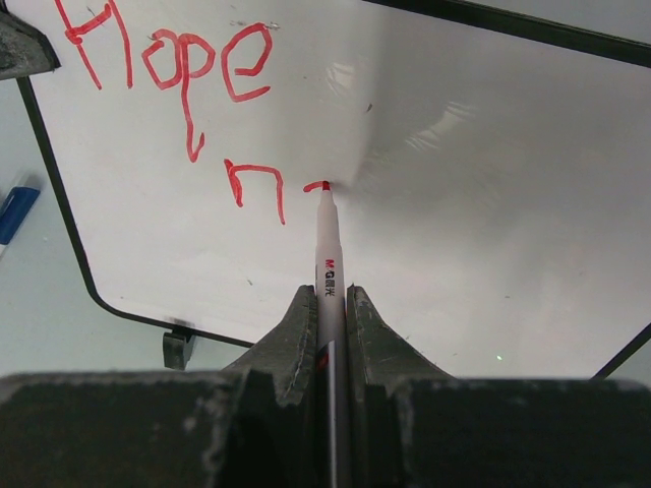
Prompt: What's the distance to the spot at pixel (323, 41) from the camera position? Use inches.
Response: The camera is 5.9 in from the spot at pixel (323, 41).

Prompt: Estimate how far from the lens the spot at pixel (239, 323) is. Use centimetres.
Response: It's about 26.6 cm away.

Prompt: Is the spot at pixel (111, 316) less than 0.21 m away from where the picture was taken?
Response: no

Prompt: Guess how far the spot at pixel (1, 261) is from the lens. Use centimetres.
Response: Depth: 30.2 cm.

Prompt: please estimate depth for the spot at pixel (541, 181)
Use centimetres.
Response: 16.7 cm or so.

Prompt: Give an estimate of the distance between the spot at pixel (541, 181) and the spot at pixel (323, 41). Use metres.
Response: I get 0.097 m.

